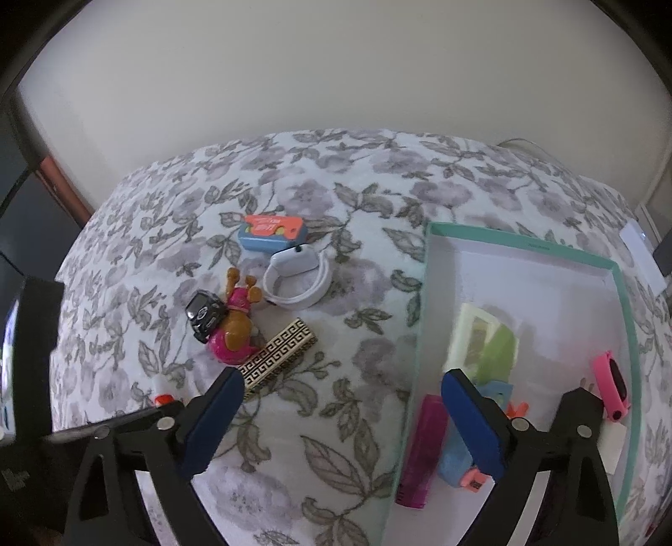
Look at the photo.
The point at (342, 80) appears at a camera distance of 0.311 m.
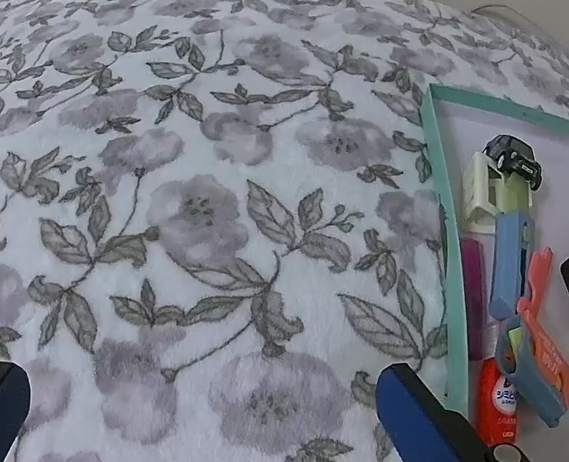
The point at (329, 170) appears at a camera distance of 0.302 m.
